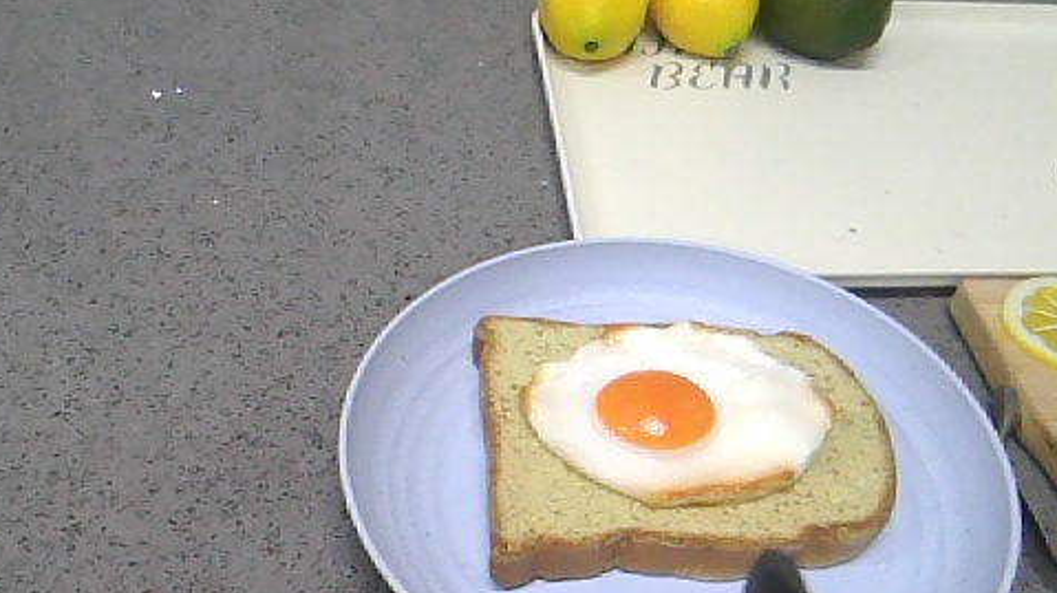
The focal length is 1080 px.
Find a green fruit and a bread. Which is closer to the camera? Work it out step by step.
Green fruit: pixel (821, 9), depth ≈ 58.3 cm
Bread: pixel (557, 525), depth ≈ 34.6 cm
Depths: 34.6 < 58.3
Closer to the camera: bread
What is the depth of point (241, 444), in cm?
39.5
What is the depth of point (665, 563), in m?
0.353
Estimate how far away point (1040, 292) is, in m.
0.448
